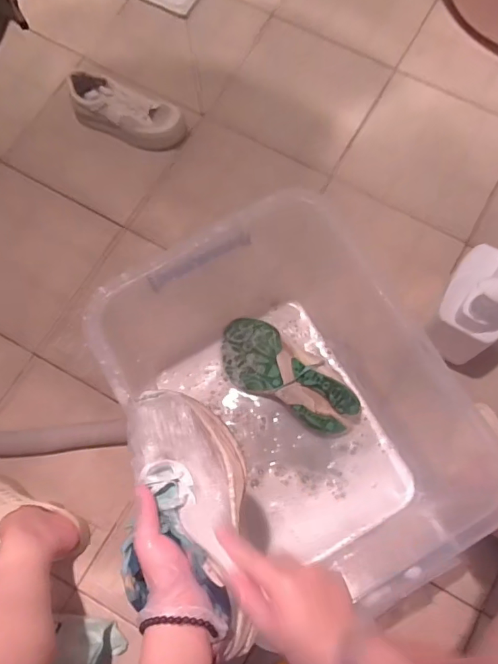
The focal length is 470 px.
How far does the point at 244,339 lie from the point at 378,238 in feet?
1.18

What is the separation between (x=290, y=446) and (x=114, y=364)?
13.34 inches

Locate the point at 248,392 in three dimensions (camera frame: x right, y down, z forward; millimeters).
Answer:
(0, 106, 763)

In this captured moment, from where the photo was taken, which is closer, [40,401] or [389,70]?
[40,401]

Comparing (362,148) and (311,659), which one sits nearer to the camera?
(311,659)

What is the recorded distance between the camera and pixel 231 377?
0.77 m

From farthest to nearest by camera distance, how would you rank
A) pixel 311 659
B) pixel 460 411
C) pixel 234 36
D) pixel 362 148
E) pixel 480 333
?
pixel 234 36, pixel 362 148, pixel 460 411, pixel 480 333, pixel 311 659

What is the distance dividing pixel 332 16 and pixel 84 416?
994 mm

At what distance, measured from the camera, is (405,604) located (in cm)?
69.7

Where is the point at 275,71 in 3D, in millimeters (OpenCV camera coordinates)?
(57, -520, 1065)

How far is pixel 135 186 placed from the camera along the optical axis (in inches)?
40.00

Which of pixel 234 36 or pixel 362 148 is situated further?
pixel 234 36

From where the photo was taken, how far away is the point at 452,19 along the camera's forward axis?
1.12 meters

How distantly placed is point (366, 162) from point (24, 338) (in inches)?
30.00

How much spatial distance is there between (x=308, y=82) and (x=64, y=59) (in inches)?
21.29

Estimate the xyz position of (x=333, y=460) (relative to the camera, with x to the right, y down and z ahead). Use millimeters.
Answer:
(136, 210, 723)

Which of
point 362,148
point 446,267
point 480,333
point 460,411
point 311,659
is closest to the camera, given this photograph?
point 311,659

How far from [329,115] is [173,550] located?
3.027ft

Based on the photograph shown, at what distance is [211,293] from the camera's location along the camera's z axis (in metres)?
0.88

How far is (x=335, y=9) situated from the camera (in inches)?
44.67

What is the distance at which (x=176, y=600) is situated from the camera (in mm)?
352

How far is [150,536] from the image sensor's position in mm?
376

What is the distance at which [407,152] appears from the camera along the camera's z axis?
1010 mm
